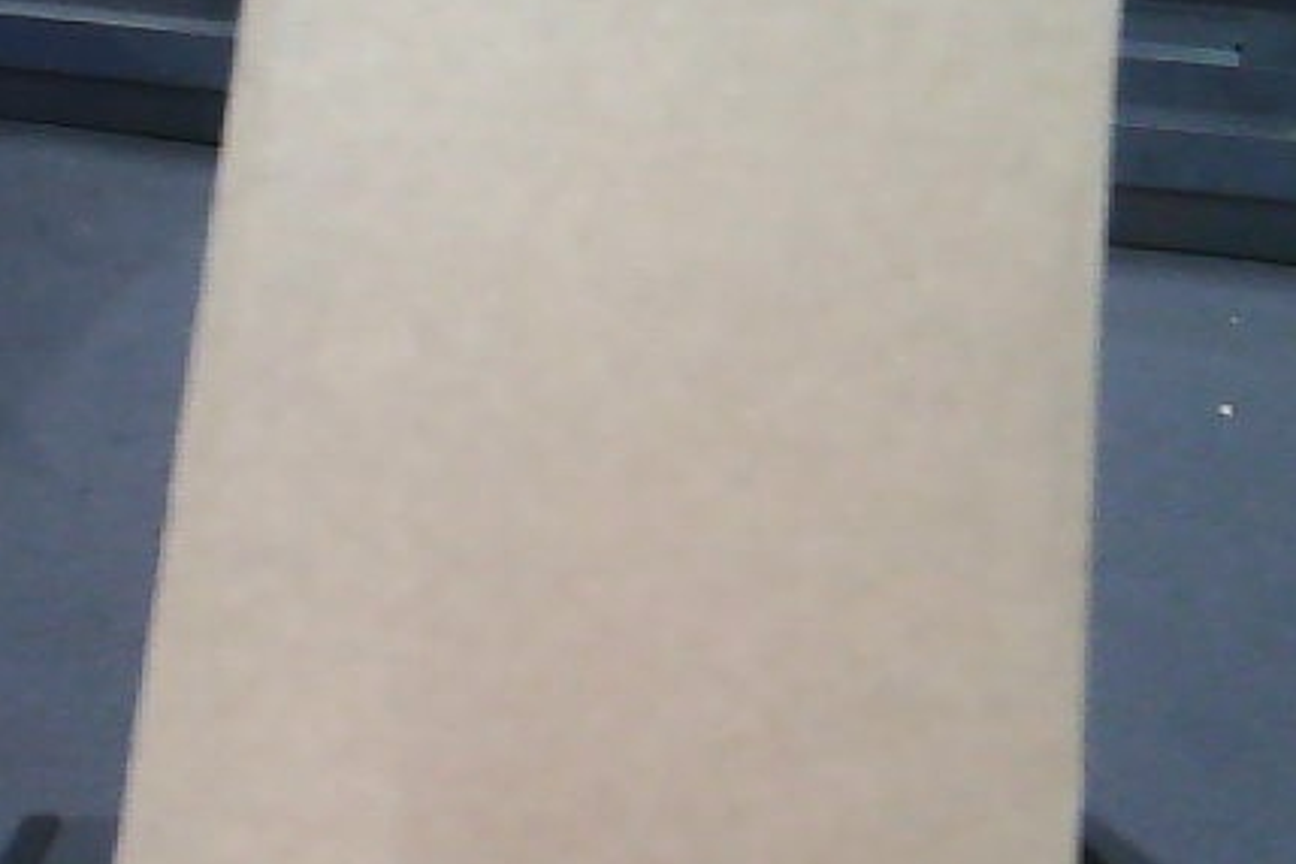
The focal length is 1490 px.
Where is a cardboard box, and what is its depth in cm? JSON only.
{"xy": [623, 487], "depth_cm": 7.8}
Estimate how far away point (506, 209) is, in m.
0.080
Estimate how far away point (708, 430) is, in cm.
7.8
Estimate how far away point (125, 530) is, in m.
0.674
